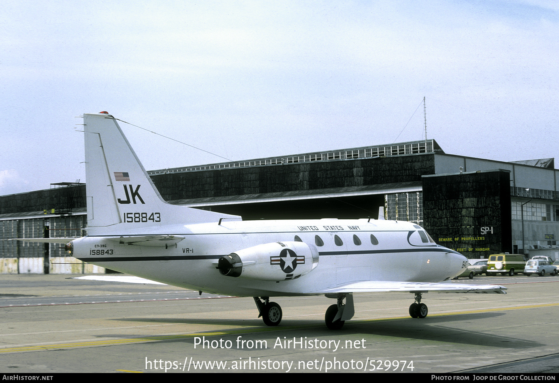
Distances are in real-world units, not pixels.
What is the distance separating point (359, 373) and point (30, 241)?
33.7 feet

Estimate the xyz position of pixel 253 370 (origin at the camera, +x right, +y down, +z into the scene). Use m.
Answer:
(-0.48, 3.28, 10.90)

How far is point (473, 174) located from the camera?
2509 inches

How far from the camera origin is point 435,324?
60.4 feet

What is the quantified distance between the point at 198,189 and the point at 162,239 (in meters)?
62.1

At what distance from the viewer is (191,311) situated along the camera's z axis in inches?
918

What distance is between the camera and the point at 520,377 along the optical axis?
9.73 m

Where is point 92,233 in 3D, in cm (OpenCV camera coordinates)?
(-485, 109, 1547)

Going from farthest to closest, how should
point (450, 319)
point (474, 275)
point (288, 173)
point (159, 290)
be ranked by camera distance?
point (288, 173), point (474, 275), point (159, 290), point (450, 319)

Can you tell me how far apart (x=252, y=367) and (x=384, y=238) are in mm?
9060

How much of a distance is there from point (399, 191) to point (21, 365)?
57016 millimetres

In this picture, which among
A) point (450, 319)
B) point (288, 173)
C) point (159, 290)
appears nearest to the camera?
point (450, 319)

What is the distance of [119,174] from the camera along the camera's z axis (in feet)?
52.1

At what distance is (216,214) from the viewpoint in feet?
55.7

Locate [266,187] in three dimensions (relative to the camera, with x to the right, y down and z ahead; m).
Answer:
(-1.62, -0.47, 72.69)

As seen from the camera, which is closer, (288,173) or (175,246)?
(175,246)

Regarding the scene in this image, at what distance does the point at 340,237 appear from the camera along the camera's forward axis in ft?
59.6

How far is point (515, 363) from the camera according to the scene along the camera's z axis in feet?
37.5

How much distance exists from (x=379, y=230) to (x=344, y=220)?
1310 millimetres

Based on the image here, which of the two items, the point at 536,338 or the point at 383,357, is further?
the point at 536,338

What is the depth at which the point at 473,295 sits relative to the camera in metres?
30.8

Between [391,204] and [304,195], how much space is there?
10306 millimetres

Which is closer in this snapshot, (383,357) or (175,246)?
(383,357)
